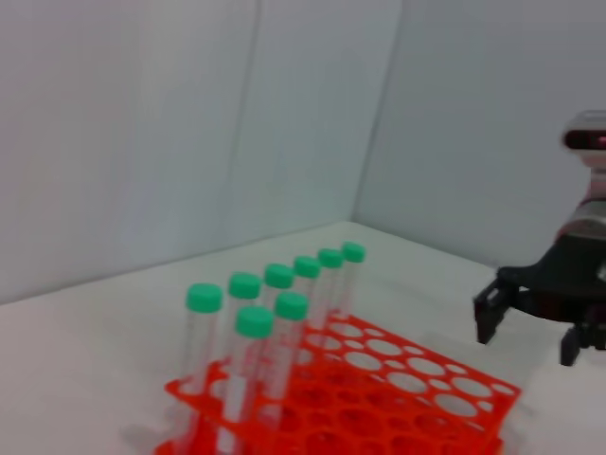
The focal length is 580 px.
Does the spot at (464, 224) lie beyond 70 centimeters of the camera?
Yep

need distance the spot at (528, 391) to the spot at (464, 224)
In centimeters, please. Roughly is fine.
44 centimeters

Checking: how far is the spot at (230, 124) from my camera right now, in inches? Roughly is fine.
27 inches

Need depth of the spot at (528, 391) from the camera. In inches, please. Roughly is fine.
22 inches

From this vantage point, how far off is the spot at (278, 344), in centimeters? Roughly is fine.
35 centimeters

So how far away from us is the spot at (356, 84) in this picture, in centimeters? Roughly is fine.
90 centimeters

